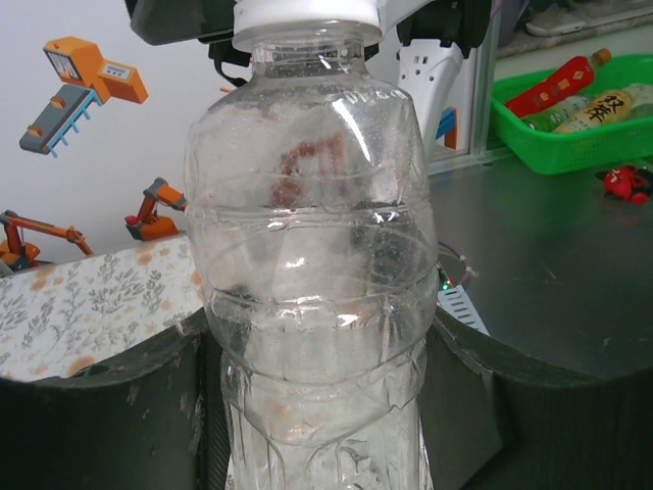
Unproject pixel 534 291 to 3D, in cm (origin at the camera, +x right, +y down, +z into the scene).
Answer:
(28.7, 6.2, 54.0)

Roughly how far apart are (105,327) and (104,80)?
15.46 inches

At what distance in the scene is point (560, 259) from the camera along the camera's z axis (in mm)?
572

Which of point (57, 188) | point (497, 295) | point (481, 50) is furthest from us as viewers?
point (57, 188)

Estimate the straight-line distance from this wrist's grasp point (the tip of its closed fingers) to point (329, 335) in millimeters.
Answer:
72

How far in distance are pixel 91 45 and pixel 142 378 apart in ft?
2.30

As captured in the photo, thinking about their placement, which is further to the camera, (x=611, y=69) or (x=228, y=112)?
(x=611, y=69)

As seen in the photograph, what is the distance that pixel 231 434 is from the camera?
10.0cm

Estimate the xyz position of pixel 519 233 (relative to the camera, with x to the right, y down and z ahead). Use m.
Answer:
(0.309, -0.020, 0.623)

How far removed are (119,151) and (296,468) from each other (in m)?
0.75

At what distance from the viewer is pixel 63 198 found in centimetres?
75.4

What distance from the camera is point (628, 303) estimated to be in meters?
0.50

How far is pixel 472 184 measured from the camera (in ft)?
2.41

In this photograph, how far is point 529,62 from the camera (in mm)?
796

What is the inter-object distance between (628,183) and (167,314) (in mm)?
749

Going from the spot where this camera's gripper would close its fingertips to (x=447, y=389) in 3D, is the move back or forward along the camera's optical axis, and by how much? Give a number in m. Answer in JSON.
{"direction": "back", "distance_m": 0.057}

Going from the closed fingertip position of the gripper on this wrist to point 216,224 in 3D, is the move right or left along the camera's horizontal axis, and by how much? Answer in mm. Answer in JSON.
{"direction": "left", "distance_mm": 23}

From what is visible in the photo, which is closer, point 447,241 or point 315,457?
point 315,457

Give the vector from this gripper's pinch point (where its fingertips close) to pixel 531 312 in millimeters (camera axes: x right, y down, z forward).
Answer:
(270, 68, 367)

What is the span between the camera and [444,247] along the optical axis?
0.62m

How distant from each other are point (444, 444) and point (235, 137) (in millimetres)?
85

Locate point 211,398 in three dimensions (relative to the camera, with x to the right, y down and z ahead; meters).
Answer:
(-0.028, 0.039, 0.102)

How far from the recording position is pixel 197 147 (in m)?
0.09

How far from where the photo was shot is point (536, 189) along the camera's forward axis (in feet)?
2.28

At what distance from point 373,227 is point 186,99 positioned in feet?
2.25

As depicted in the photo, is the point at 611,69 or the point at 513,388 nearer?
the point at 513,388

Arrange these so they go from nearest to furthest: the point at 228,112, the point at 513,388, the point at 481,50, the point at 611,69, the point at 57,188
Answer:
the point at 513,388 → the point at 228,112 → the point at 481,50 → the point at 57,188 → the point at 611,69
